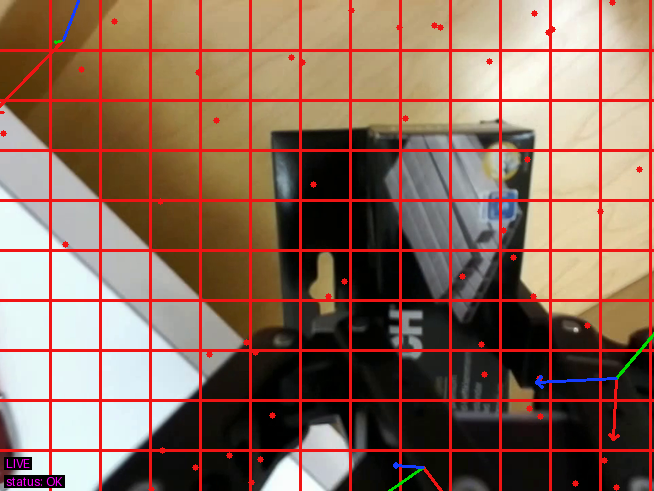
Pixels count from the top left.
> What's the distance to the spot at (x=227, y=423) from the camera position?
9.1 centimeters.
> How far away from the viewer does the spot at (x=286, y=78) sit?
31.3 centimeters.
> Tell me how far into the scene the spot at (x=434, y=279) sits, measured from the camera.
13.7 centimeters.
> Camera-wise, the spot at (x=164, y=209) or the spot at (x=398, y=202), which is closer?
The spot at (x=398, y=202).
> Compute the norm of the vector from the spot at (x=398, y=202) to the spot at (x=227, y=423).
6.8 centimeters.
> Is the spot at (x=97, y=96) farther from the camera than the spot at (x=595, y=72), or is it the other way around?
The spot at (x=97, y=96).
